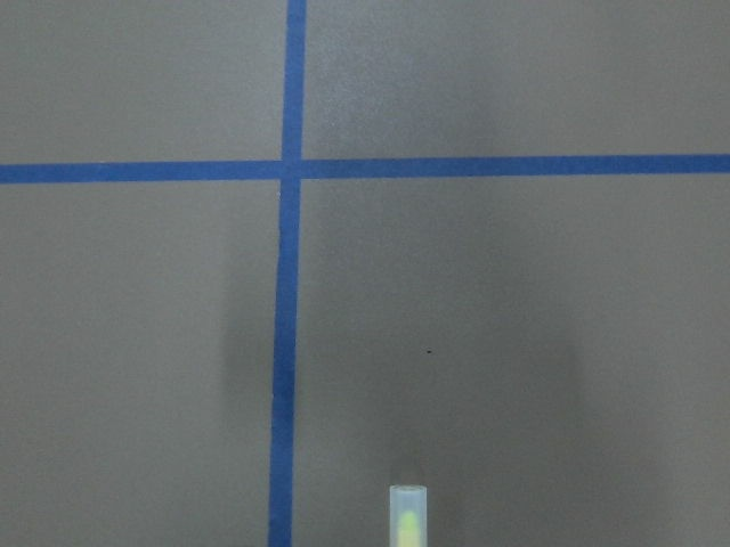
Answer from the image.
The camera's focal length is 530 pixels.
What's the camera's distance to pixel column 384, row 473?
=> 232 millimeters.
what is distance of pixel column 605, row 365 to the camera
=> 241 millimeters.
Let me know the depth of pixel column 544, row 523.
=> 227 millimeters.
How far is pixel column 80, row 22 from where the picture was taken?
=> 277 millimeters.
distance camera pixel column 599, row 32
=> 274 millimeters.
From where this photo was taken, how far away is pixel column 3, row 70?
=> 272 millimeters.
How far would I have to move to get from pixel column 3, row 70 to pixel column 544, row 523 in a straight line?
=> 344 millimeters.
